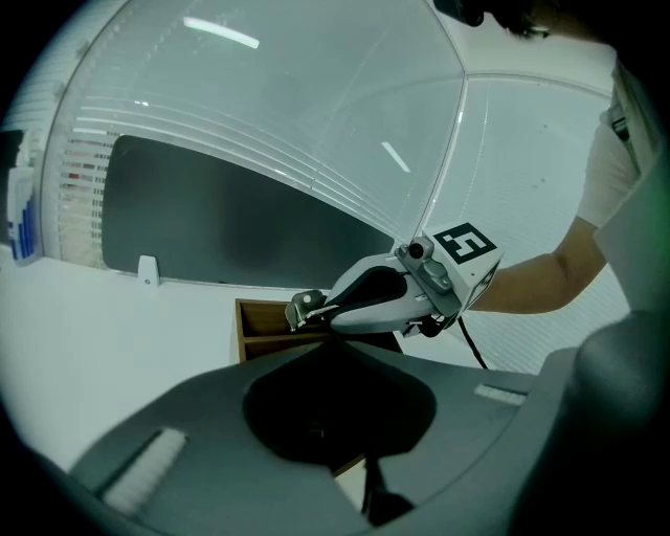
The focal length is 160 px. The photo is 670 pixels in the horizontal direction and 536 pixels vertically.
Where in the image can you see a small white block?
[150, 271]

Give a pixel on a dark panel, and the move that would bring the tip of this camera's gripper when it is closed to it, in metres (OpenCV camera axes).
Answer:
[230,226], offset (-0.214, -0.127, 0.155)

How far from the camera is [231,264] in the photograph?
0.296 metres

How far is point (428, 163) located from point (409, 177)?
0.168 m

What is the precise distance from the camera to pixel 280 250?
35.6 cm

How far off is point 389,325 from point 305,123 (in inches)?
16.03

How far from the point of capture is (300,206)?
34.6 cm

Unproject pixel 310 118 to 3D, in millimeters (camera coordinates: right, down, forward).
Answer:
(-62, -323, 272)

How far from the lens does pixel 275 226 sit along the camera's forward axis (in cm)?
32.5

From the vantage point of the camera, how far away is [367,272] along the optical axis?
0.537 ft

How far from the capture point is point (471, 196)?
1.664 feet

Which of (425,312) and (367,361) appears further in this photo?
(425,312)

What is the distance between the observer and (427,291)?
0.136m

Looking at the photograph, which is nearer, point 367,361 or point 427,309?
point 367,361

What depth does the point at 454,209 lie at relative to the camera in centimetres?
56.2

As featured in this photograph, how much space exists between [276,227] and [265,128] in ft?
0.682

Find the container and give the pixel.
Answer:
(261,318)

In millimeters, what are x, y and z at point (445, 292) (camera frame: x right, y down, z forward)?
(99, 26, 129)

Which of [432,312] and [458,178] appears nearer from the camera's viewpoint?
[432,312]

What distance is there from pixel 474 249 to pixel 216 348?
14.33 inches
